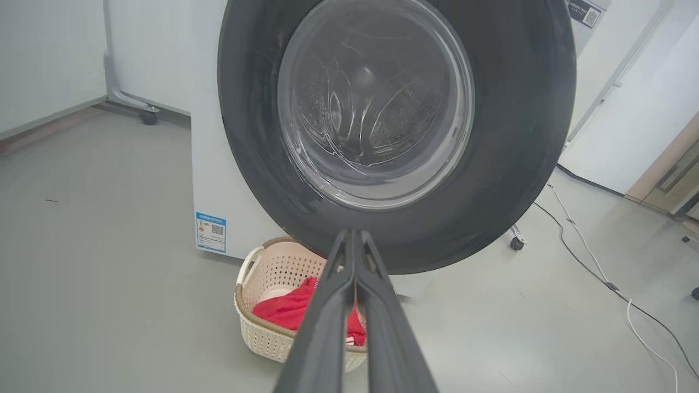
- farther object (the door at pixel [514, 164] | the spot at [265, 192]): spot at [265, 192]
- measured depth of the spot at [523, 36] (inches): 11
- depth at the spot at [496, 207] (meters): 0.33
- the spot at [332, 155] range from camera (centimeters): 51
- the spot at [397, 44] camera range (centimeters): 42
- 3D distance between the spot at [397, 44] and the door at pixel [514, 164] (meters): 0.26
